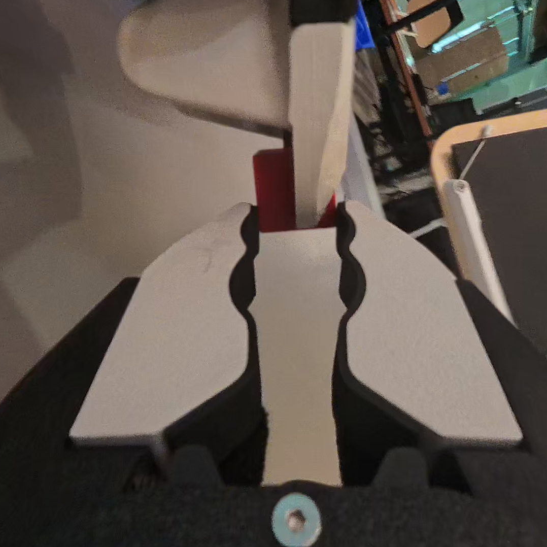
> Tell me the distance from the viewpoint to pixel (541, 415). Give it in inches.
around 2.5 inches
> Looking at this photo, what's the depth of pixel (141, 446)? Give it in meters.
around 0.065 meters
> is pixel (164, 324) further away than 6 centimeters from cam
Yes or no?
yes
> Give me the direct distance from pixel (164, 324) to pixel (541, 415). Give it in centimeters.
around 6.8 centimeters
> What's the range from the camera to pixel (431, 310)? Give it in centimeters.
around 8.4 centimeters
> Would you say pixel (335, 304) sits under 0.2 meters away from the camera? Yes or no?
no
